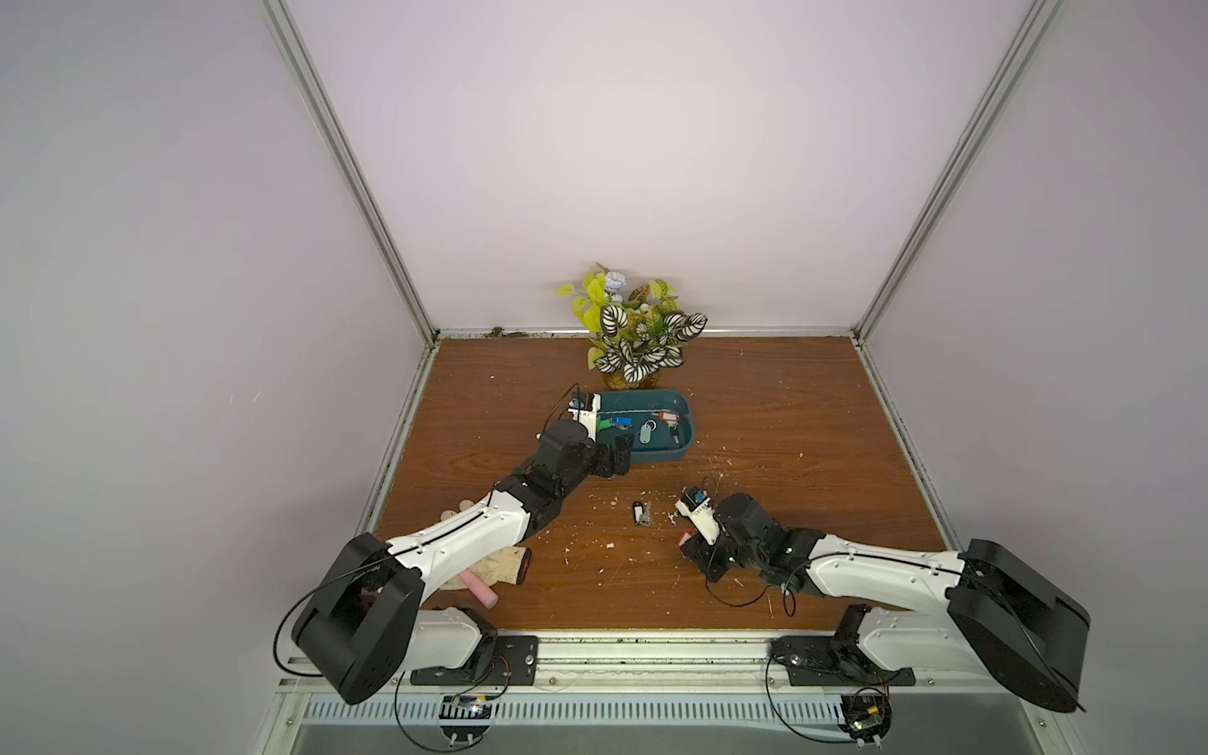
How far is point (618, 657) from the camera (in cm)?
76.6
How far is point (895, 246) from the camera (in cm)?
106.3
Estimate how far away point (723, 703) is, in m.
0.720
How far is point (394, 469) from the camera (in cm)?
101.3
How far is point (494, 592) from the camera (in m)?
0.812
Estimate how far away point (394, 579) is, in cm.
43.3
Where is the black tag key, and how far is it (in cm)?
(641, 513), 91.3 cm
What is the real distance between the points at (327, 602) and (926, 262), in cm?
122.3
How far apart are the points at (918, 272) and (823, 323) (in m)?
0.265
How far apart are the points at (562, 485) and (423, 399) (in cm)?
59.2
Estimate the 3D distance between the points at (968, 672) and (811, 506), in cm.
42.8
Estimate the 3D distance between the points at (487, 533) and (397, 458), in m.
0.599
